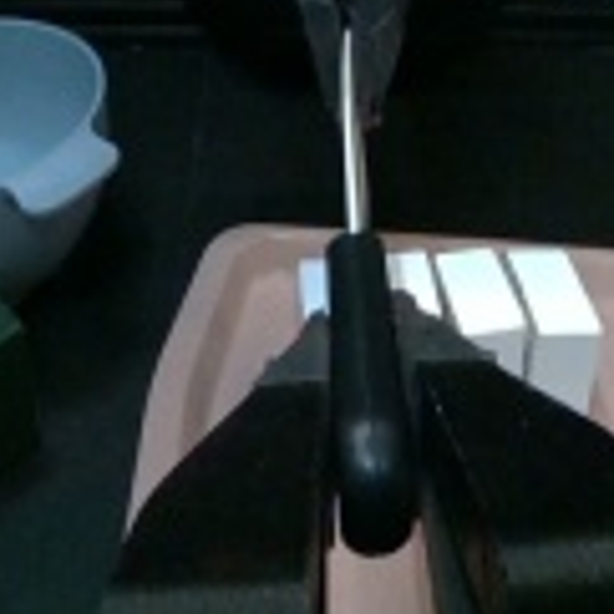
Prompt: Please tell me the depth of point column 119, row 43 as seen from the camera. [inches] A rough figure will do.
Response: 18 inches

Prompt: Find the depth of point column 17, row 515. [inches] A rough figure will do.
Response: 10 inches

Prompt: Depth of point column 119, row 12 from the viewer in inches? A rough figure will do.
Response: 18 inches

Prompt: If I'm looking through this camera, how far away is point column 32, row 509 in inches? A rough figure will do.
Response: 10 inches

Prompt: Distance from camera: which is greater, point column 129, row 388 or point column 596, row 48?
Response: point column 596, row 48

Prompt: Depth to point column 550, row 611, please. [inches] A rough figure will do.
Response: 3 inches

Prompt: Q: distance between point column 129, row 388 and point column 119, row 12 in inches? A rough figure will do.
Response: 10 inches

